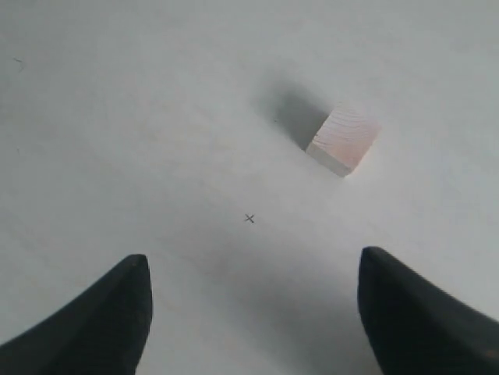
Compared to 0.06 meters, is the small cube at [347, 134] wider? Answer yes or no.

no

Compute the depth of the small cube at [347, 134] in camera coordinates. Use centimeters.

28.6

